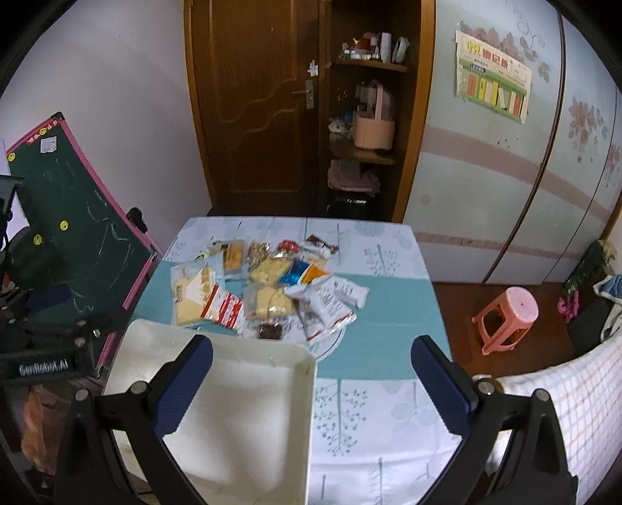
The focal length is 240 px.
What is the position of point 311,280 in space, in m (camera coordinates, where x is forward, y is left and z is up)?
(0.437, -0.001, -0.023)

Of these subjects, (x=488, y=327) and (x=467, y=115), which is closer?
(x=467, y=115)

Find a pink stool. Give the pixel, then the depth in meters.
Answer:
[505,315], 0.838 meters

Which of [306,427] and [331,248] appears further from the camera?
[331,248]

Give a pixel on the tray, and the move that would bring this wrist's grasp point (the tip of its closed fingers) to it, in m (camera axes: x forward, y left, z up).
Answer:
[253, 407], offset (0.174, 0.088, -0.173)

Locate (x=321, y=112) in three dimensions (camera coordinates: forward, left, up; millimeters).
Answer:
(1199, -58, 923)

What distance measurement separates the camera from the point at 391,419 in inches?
11.38

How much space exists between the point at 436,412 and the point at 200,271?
1.620ft

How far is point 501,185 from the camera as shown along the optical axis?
799 mm

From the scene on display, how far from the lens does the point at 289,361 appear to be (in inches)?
13.49

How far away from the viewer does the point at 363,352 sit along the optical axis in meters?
0.37

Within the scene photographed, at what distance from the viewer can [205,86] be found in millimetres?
1077

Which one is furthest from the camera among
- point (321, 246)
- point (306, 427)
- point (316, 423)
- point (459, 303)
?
point (459, 303)

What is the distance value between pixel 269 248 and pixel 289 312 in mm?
190

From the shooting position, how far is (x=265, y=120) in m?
1.27

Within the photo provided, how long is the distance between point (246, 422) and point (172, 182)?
1.38 meters

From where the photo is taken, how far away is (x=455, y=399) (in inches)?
2.54

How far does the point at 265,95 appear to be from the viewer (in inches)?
45.21

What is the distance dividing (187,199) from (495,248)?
1.94 metres
